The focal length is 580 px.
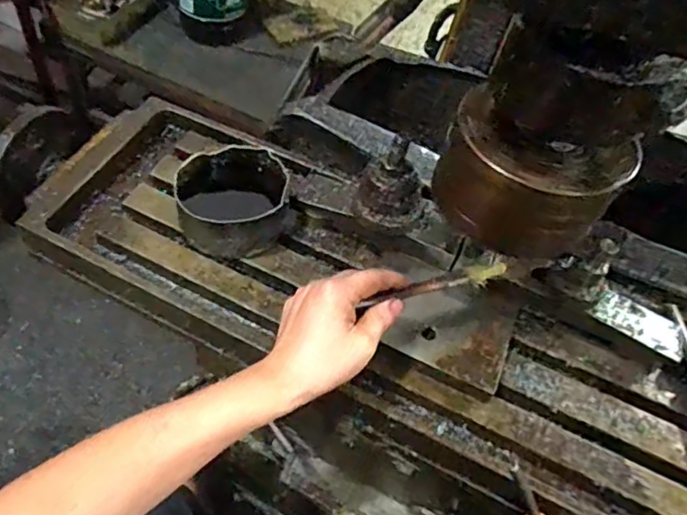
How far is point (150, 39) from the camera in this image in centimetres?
157.4

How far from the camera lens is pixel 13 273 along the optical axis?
146.0 centimetres

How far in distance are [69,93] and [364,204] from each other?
1590mm

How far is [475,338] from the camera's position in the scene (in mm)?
528

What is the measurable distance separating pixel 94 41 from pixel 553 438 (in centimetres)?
149.3

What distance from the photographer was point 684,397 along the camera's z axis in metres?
0.551

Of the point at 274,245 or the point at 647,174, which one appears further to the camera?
the point at 647,174

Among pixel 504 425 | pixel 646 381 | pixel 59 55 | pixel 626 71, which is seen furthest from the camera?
pixel 59 55

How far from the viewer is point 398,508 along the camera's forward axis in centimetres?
62.0

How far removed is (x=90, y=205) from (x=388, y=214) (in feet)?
1.066

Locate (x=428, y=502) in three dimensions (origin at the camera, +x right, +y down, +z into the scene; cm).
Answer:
(8.0, 24.4, 60.1)

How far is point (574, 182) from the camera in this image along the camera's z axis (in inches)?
16.29

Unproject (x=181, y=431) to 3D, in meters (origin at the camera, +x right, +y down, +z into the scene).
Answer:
(-0.105, 0.113, 0.362)

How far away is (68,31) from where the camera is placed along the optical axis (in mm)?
1398

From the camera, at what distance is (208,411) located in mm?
374

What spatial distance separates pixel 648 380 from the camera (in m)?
0.559

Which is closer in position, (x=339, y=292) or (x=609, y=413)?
(x=339, y=292)

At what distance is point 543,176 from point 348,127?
0.306 m

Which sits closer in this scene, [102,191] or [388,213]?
[388,213]

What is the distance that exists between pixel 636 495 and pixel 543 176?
10.29 inches

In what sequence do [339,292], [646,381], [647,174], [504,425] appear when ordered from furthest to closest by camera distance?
[647,174]
[646,381]
[504,425]
[339,292]

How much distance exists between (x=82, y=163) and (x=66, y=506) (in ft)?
1.317

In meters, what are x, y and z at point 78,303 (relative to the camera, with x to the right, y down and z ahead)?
(-0.698, 0.122, 1.431)
